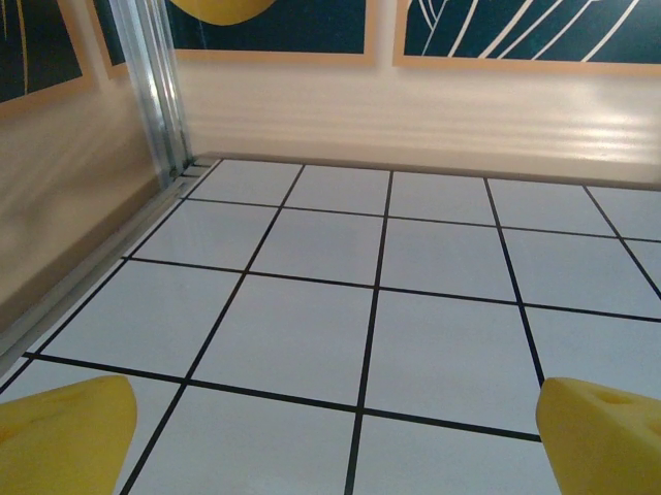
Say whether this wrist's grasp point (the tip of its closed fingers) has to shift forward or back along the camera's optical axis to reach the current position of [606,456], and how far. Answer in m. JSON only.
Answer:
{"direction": "back", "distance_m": 0.021}

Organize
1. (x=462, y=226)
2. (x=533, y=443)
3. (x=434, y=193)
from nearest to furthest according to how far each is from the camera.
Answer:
(x=533, y=443), (x=462, y=226), (x=434, y=193)

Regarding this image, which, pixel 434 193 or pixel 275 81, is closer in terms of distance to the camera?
pixel 434 193

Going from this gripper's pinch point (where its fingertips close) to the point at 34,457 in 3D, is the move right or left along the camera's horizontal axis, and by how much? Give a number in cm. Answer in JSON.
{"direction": "left", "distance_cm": 4.8}

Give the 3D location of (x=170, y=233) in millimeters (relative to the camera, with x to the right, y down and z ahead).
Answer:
(-138, -14, 356)

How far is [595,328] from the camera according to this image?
26.2 cm

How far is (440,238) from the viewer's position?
1.138ft

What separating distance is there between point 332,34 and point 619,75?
28.7 centimetres

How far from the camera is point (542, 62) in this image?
15.80 inches

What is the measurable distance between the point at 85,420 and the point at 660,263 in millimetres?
390

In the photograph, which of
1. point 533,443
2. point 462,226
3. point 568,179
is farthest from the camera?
point 568,179

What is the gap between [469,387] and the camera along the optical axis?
227 mm

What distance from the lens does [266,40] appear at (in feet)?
1.44

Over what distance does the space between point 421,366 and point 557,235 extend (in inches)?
7.72

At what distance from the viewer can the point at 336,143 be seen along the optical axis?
0.48 m

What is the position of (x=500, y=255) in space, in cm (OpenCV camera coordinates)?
(13.8, 0.4, 32.7)

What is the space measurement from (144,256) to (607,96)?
1.524 ft

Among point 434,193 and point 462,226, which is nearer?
point 462,226

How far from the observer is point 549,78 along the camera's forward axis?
407 millimetres

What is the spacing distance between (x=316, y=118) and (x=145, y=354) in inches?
12.85

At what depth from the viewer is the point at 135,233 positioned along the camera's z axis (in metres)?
0.36

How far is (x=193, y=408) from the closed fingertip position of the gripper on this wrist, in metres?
0.15

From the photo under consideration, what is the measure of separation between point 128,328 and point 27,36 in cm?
25.4

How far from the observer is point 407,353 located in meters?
0.25

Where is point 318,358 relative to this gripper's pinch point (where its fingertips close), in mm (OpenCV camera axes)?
(-7, 31, 151)

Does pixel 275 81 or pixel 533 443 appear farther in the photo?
pixel 275 81

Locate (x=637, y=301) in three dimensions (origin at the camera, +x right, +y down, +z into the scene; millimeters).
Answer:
(216, 36, 282)
